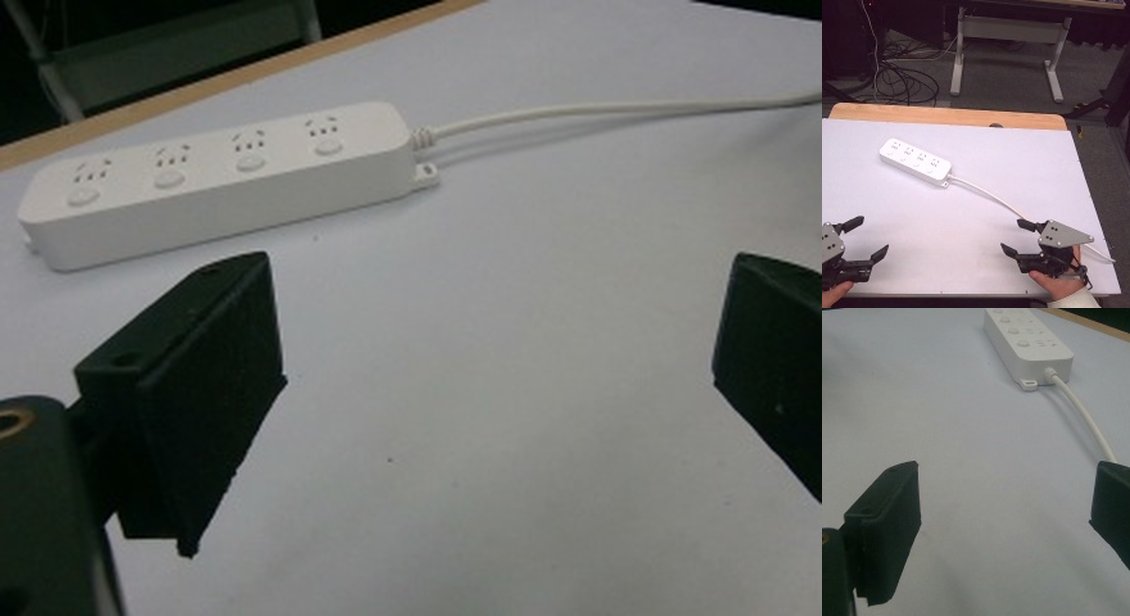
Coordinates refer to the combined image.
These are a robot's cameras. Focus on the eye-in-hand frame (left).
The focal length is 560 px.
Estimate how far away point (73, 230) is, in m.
0.274
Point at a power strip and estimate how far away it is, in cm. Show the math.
Position in the image: (217, 181)
Edge pixels: (22, 225), (409, 141)
Size in pixels = √((409 − 22)² + (225 − 141)²) = 396 px
True size ≈ 19.5 cm
Depth = focal length × true size ÷ size in pixels = 560 × 19.5 ÷ 396 = 27.6 cm
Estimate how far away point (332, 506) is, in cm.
18.8
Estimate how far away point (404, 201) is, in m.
0.322
